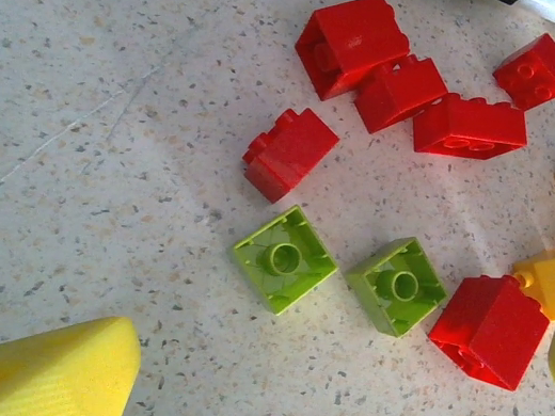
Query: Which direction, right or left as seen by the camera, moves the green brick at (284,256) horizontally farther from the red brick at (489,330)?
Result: Left
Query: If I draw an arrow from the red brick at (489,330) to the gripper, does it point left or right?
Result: Left
